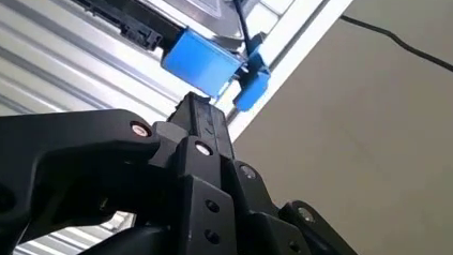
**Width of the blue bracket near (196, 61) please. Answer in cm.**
1.8 centimeters

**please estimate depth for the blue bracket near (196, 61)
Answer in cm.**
16.5 centimeters

